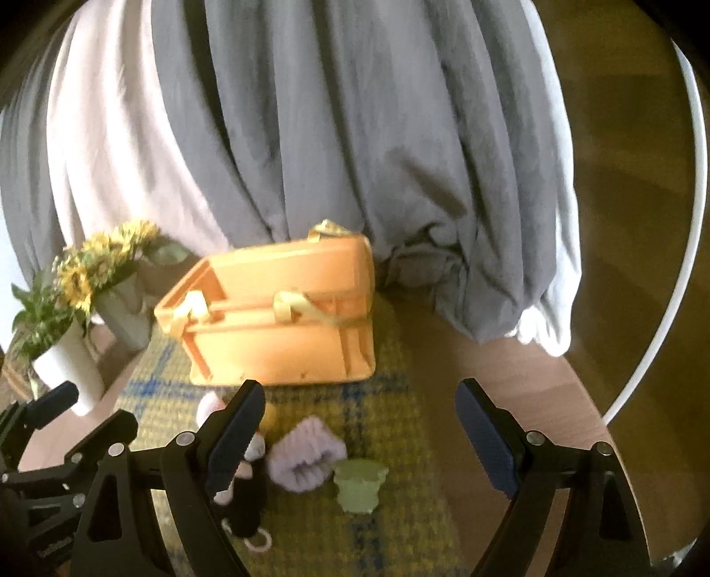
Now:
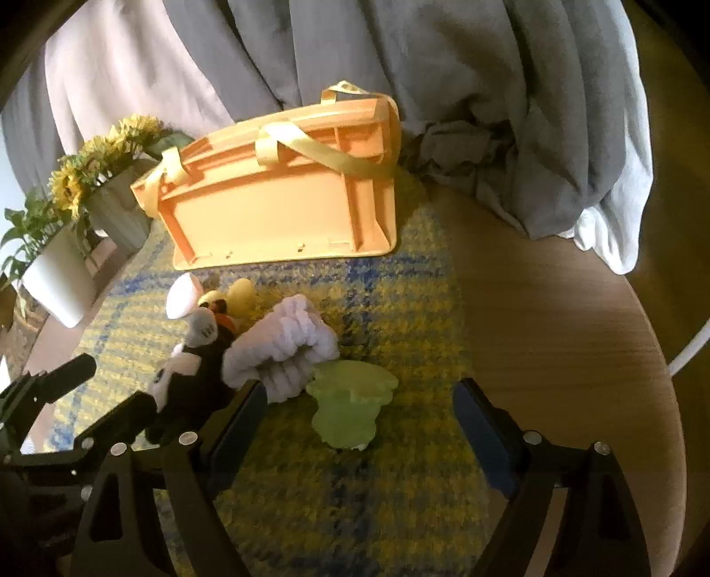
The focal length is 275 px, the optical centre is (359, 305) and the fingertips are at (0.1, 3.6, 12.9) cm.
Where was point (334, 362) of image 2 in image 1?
[344, 461]
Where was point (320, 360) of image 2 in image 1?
[335, 461]
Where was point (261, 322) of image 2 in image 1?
[290, 437]
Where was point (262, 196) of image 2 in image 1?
[273, 338]
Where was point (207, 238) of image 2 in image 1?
[223, 362]
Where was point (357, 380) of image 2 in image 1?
[363, 471]
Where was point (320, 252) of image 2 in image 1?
[319, 378]
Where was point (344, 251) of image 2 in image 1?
[337, 377]
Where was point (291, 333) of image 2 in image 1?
[317, 446]
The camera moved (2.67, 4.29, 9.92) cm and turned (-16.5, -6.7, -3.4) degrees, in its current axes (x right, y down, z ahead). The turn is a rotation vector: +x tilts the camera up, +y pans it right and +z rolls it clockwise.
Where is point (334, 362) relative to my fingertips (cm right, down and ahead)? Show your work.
In image 1: (344, 461)
Lens distortion: too large to triangulate
Estimated depth ≈ 18.2 cm
Right of the camera = (x - centre x) * depth / focal length = (334 - 359) * 18.2 / 275 = -1.7 cm
Down from the camera = (y - centre y) * depth / focal length = (362 - 305) * 18.2 / 275 = 3.8 cm
Offset = (right, down, depth) - fingertips = (-1.7, 3.8, 18.2) - (0.1, 3.6, 12.9) = (-1.8, 0.2, 5.3) cm
Between the fingers? no
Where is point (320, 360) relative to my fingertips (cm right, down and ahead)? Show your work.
In image 1: (335, 461)
Lens distortion: too large to triangulate
Estimated depth ≈ 18.0 cm
Right of the camera = (x - centre x) * depth / focal length = (320 - 359) * 18.0 / 275 = -2.6 cm
Down from the camera = (y - centre y) * depth / focal length = (360 - 305) * 18.0 / 275 = 3.6 cm
Offset = (right, down, depth) - fingertips = (-2.6, 3.6, 18.0) - (0.1, 3.6, 12.9) = (-2.7, 0.0, 5.1) cm
Between the fingers? no
